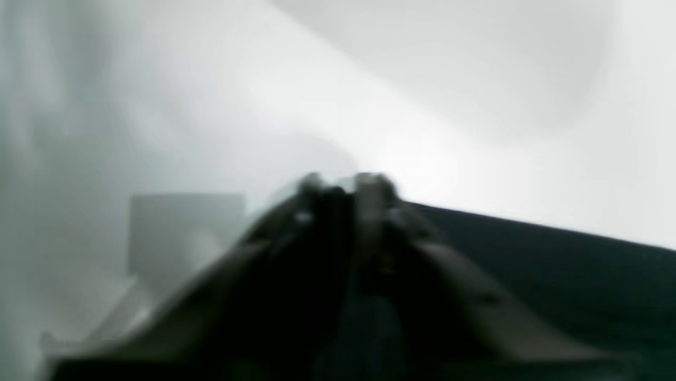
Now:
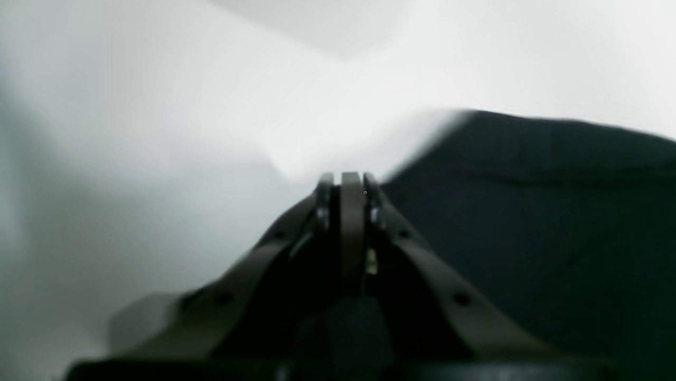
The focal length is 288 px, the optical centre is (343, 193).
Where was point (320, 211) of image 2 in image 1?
on the gripper
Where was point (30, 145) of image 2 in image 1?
[47, 192]
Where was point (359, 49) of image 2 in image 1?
[510, 107]
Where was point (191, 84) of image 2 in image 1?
[257, 134]
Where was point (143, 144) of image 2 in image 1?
[189, 214]
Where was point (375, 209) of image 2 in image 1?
on the gripper
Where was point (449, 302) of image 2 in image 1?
on the gripper
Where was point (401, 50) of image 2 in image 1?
[575, 116]
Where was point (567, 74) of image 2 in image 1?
out of view
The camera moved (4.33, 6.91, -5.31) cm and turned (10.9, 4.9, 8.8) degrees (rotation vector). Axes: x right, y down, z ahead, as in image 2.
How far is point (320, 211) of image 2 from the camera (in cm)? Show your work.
In image 1: it moves with the camera, so can't triangulate
Estimated depth: about 9.7 cm
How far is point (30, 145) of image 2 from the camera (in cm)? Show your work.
In image 1: (47, 192)
Lens distortion: too large to triangulate
Estimated depth: about 16.1 cm
